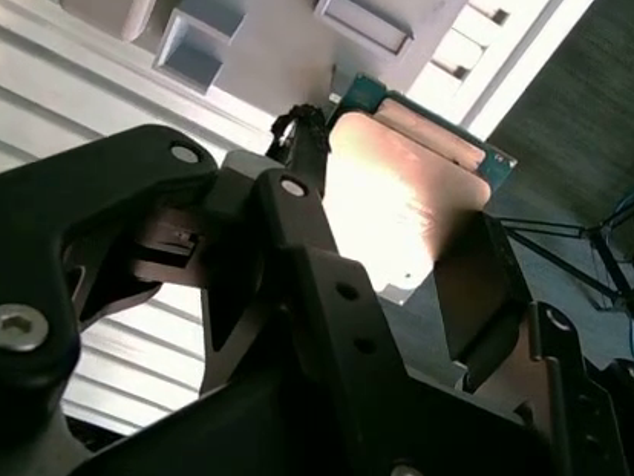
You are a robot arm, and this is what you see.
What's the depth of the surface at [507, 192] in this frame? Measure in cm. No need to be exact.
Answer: 137 cm
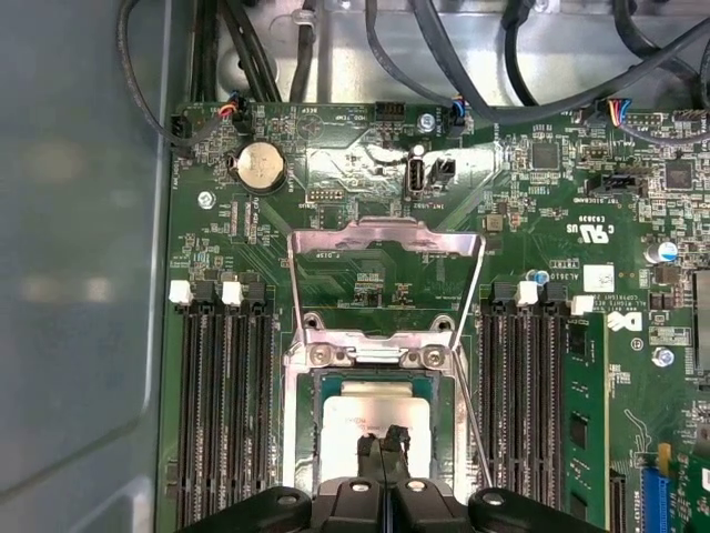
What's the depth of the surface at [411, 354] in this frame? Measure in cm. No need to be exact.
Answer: 18 cm
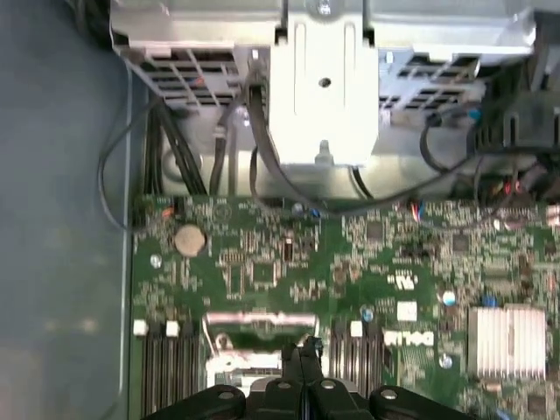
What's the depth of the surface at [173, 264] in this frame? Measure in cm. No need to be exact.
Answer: 23 cm
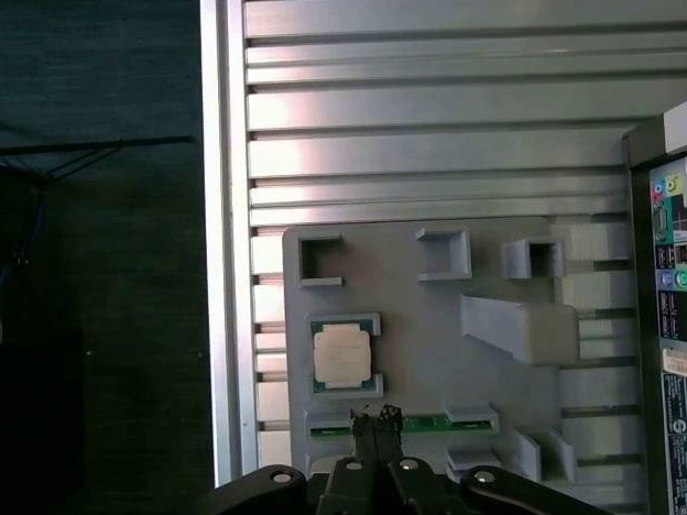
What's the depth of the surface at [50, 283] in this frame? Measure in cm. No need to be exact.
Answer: 121 cm
